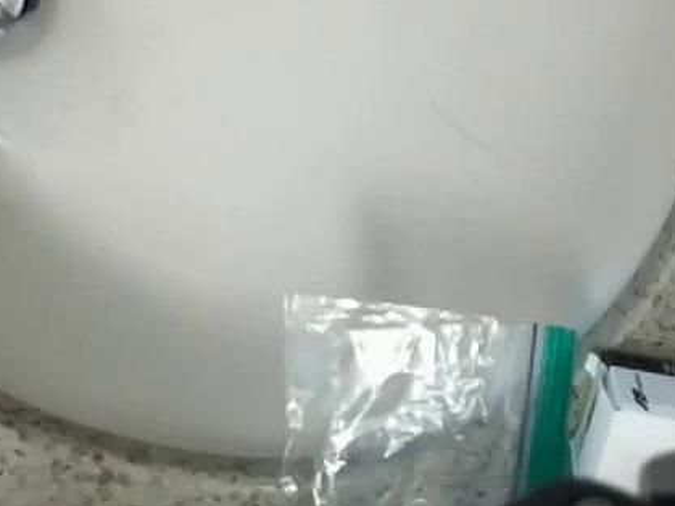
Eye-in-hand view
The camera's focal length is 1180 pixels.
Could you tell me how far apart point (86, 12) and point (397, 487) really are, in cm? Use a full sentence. A string stretched from point (86, 12) to point (397, 487) would measure 24.0 cm.
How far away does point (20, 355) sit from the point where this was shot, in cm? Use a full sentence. Point (20, 355) lies at roughly 47.3 cm from the camera.
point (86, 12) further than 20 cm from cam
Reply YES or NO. YES
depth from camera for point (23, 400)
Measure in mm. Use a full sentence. Along the camera's viewing axis, point (23, 400) is 456 mm out.
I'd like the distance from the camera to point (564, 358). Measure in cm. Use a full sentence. The estimated depth of point (564, 358) from the camera is 40.8 cm.
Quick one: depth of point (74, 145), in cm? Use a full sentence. In this image, the depth of point (74, 145) is roughly 53.7 cm.
